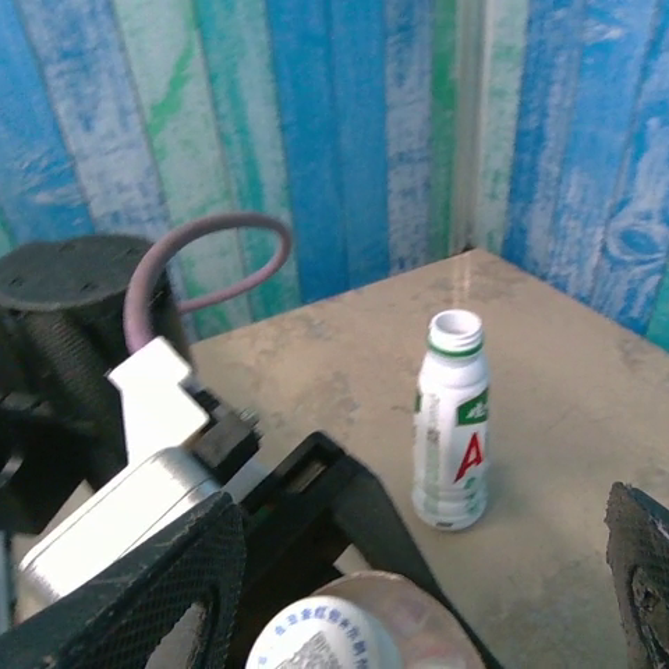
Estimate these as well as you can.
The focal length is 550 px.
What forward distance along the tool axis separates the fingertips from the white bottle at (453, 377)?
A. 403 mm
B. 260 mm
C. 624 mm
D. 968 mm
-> B
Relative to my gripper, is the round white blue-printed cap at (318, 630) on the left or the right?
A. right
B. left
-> B
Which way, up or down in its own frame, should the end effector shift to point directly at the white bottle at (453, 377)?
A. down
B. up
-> A
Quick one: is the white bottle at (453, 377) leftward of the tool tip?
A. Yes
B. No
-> B
